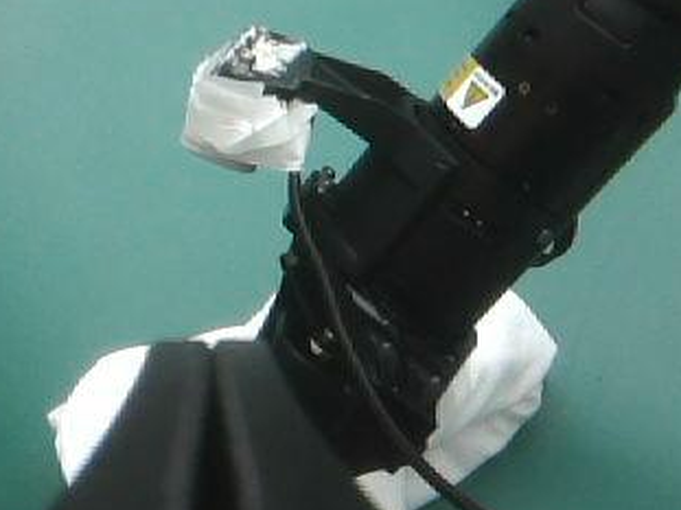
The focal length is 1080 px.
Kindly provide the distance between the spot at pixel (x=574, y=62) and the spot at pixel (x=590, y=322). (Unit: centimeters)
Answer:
roughly 22.2 centimeters
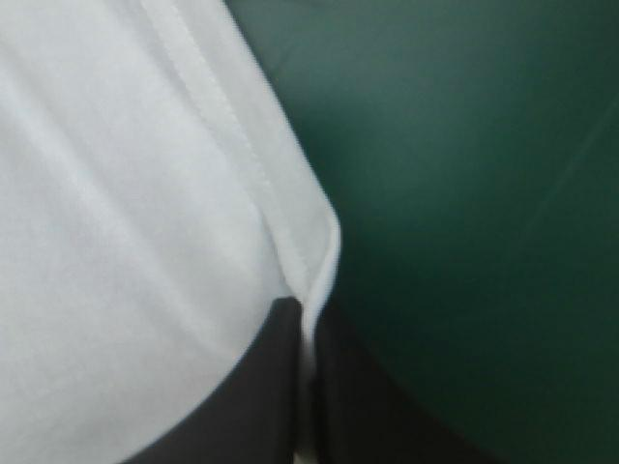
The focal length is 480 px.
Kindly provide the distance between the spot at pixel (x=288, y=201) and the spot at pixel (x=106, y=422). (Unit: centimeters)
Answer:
roughly 7.0 centimeters
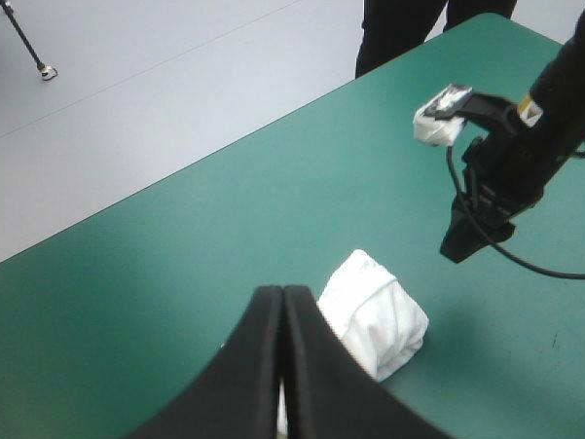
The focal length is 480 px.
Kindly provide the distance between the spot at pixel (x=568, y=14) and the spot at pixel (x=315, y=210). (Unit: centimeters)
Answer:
roughly 231.0 centimeters
